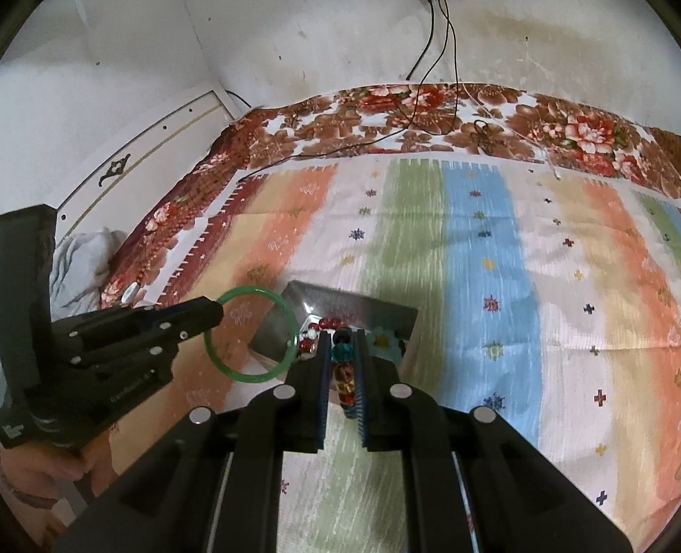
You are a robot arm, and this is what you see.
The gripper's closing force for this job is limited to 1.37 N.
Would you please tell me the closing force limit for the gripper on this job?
The gripper's closing force limit is 1.37 N.
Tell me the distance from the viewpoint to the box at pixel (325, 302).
~30.0 centimeters
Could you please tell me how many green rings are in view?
There is one green ring.
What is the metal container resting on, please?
It is resting on a cloth with multicoloured stripes.
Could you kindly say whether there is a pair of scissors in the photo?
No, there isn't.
